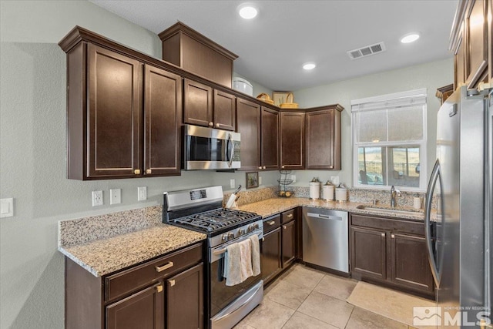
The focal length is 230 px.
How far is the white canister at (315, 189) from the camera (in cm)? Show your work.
Opposite edges: (314, 181), (314, 199)
Physical size: about 29.6 cm
Size in the image = 199 - 181 = 18 px
Depth = focal length * physical size / size in the image = 230 * 29.6 / 18 = 378.2 cm
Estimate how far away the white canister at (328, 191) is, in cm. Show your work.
Opposite edges: (328, 180), (328, 201)
Physical size: about 32.7 cm
Size in the image = 201 - 180 = 21 px
Depth = focal length * physical size / size in the image = 230 * 32.7 / 21 = 358.1 cm
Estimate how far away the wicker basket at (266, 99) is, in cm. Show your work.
Opposite edges: (257, 95), (274, 102)
Physical size: about 28.0 cm
Size in the image = sqrt((274 - 257)^2 + (102 - 95)^2) = 18 px
Depth = focal length * physical size / size in the image = 230 * 28.0 / 18 = 357.8 cm
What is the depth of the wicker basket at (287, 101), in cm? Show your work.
Opposite edges: (279, 105), (298, 105)
Physical size: about 31.4 cm
Size in the image = 298 - 279 = 19 px
Depth = focal length * physical size / size in the image = 230 * 31.4 / 19 = 380.1 cm
